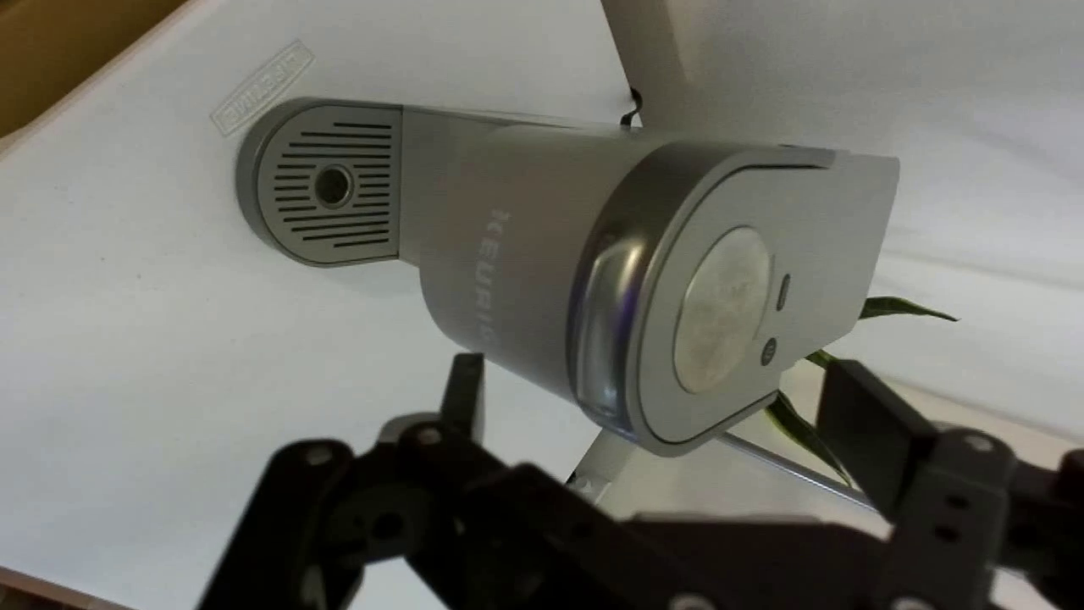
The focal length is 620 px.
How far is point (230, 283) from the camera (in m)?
0.413
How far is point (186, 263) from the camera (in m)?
0.391
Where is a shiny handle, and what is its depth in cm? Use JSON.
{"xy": [614, 322], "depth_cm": 19.3}
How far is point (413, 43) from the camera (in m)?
0.459
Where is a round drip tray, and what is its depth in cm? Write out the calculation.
Position in the image: (330, 182)
Opposite edges: (316, 265), (320, 101)
Size in the image = sqrt((320 - 316)^2 + (265 - 101)^2) = 164 px
Actual size ≈ 10.8 cm
Distance = focal length * actual size / size in the image = 620 * 10.8 / 164 = 40.8 cm
